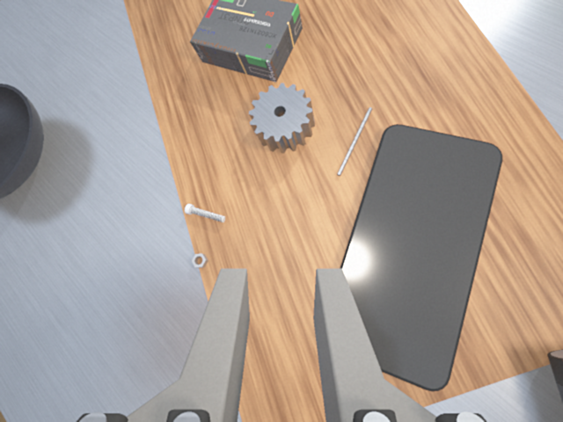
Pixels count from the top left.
closer to camera: the phone near (420, 248) or the nut near (196, 258)? The phone
Check which of the surface at (455, 196) and the surface at (305, 86) is farther from the camera. The surface at (305, 86)
Where along the depth axis is the gear near (285, 125), counting from the camera? Roughly is fine. ~23 cm
From this vantage point, how far off is the bolt near (203, 213)? Roughly is fine. ~24 cm
